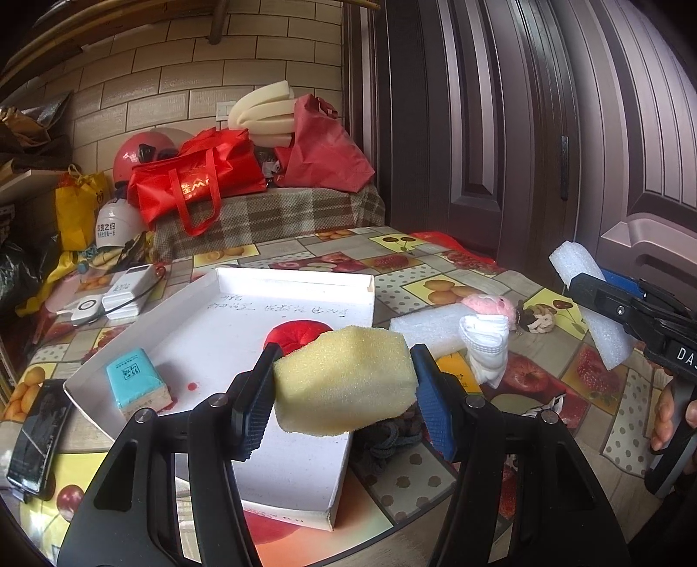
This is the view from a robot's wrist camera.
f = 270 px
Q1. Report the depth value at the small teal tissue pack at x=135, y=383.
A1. That's 16.4 cm.

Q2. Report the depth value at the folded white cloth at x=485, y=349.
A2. That's 16.8 cm.

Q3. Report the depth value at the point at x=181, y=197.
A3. That's 58.9 cm.

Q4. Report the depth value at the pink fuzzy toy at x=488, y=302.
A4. That's 28.2 cm.

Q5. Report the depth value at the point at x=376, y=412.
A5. That's 9.5 cm.

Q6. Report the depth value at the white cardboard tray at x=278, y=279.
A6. That's 37.7 cm.

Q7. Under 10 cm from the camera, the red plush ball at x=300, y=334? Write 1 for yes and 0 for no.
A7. 0

